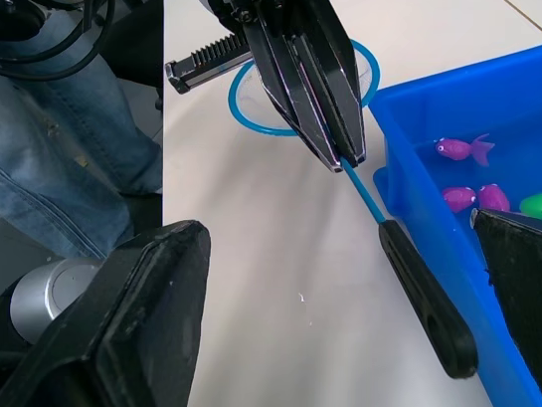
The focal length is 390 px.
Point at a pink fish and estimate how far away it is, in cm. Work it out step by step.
Location: (456, 150)
Edge pixels: (440, 140), (488, 150)
Span in pixels = √((488 − 440)² + (150 − 140)²) = 49 px
Real span ≈ 3.5 cm
Distance from the camera = focal length × real span / span in pixels = 390 × 3.5 / 49 = 27.9 cm
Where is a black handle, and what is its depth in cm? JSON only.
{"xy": [450, 335], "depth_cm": 6.6}
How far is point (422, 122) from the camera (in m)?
0.260
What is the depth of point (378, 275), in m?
0.258
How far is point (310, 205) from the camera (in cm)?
30.2
